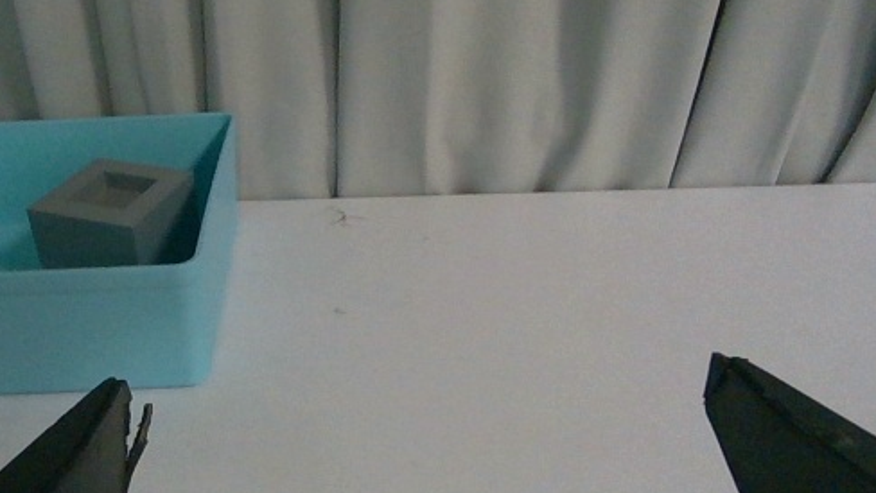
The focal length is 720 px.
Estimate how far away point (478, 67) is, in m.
0.629
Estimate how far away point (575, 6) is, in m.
0.604
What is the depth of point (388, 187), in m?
0.688
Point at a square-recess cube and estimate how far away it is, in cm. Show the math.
Position in the image: (119, 214)
Edge pixels: (29, 216), (187, 210)
Apparent size = sqrt((187 - 29)^2 + (216 - 210)^2) = 158 px
Physical size: about 11.2 cm
Depth = focal length * physical size / apparent size = 720 * 11.2 / 158 = 51.0 cm
